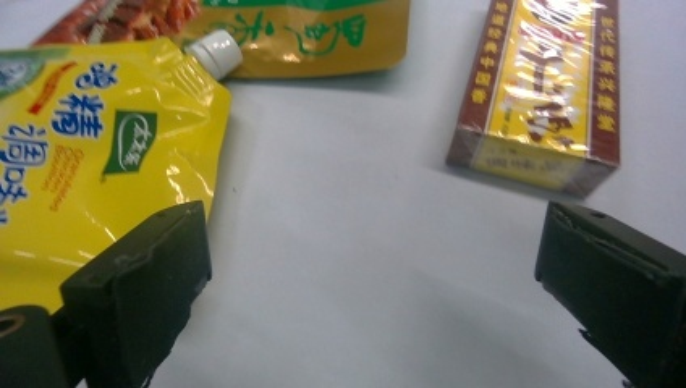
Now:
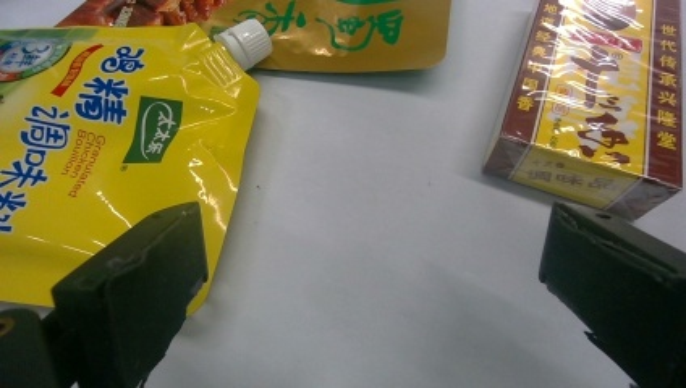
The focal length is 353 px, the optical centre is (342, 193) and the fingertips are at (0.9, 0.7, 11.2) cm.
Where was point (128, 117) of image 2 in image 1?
[105, 130]
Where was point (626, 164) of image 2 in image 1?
[571, 146]
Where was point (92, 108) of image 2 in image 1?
[68, 124]
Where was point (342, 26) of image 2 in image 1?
[309, 33]
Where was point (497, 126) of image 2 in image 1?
[455, 119]
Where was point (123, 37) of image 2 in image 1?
[96, 54]
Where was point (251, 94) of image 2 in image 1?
[223, 102]
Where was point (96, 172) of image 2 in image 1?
[76, 185]
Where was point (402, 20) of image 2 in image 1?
[365, 23]
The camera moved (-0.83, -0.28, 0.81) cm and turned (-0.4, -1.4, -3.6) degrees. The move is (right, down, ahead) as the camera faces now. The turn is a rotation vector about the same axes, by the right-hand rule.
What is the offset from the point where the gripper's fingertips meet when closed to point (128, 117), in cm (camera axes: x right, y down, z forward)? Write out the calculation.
Same point in image 1: (105, 130)
Lens distortion: small
Corrected for the turn = (105, 130) rotated by (0.4, 1.4, 3.6) degrees = (121, 114)
Disparity in x = 121 − 128 = -7 px, too small to triangulate
Depth ≈ 15.5 cm
Right of the camera = (x − centre x) × depth ÷ focal length = (128 − 342) × 15.5 ÷ 353 = -9.4 cm
Down from the camera = (y − centre y) × depth ÷ focal length = (117 − 193) × 15.5 ÷ 353 = -3.3 cm
From the fingertips = (right, down, depth) − fingertips = (-9.4, -3.3, 15.5) − (0.9, 0.7, 11.2) = (-10.3, -4.0, 4.3) cm
Would the fingertips close on that exact spot? no
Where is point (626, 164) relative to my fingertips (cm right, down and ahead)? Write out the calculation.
Same point in image 1: (571, 146)
Lens distortion: small
Corrected for the turn = (571, 146) rotated by (0.4, 1.4, 3.6) degrees = (586, 158)
Disparity in x = 586 − 626 = -40 px
Pixels from centre = 586 − 342 = 244 px
Depth = (focal length × move right − pixels from centre × move ahead) ÷ disparity = (353 × (-0.83) − 244 × 0.81) ÷ (-40) = (-292.99 − 197.64) ÷ (-40) = -490.63 ÷ (-40) = 12.3 cm
Right of the camera = (x − centre x) × depth ÷ focal length = (626 − 342) × 12.3 ÷ 353 = 9.9 cm
Down from the camera = (y − centre y) × depth ÷ focal length = (164 − 193) × 12.3 ÷ 353 = -1.0 cm
From the fingertips = (right, down, depth) − fingertips = (9.9, -1.0, 12.3) − (0.9, 0.7, 11.2) = (9.0, -1.7, 1.1) cm
Would the fingertips close on that exact spot? no
